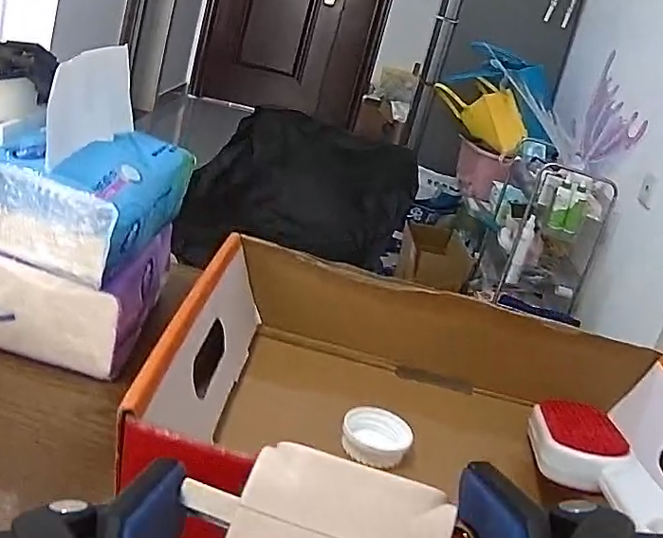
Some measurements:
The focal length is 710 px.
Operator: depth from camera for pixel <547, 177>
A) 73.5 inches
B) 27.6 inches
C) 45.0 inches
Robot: A)
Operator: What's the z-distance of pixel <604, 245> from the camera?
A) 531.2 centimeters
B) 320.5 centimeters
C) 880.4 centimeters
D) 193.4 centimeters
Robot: D)
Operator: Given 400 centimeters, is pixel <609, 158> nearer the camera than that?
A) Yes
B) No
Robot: A)
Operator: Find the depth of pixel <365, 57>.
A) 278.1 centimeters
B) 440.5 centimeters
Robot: B)
